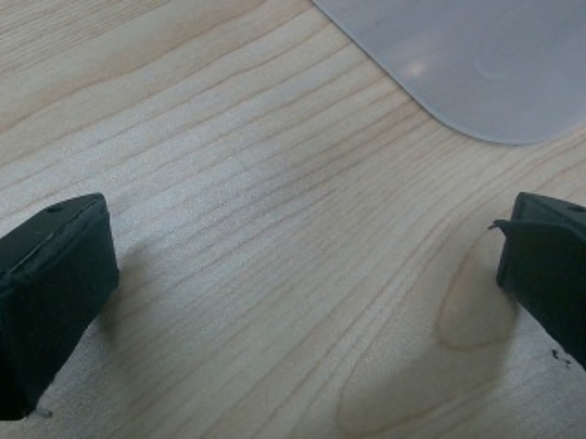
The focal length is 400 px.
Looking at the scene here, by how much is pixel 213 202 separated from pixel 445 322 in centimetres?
6.5

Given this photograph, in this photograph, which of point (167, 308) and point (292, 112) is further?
point (292, 112)

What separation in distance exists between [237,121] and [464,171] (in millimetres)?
65

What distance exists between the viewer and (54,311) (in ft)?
0.207

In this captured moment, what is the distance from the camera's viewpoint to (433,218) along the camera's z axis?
105mm

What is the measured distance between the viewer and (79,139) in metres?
0.109

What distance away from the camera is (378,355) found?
92mm

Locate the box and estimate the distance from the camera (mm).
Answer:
(504, 55), 126 mm

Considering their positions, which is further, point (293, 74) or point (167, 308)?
point (293, 74)

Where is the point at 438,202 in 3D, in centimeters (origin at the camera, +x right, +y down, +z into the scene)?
(3.9, -0.5, 10.7)

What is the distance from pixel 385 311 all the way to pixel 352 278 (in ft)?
0.036

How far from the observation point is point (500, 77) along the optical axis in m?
0.123

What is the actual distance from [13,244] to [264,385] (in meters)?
0.057

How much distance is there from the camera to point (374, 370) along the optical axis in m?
0.090

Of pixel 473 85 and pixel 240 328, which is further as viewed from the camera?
pixel 473 85

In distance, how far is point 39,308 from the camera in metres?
0.060

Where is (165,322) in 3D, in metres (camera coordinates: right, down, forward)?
(-0.030, 0.024, 0.092)

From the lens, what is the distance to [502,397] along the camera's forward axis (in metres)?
0.090
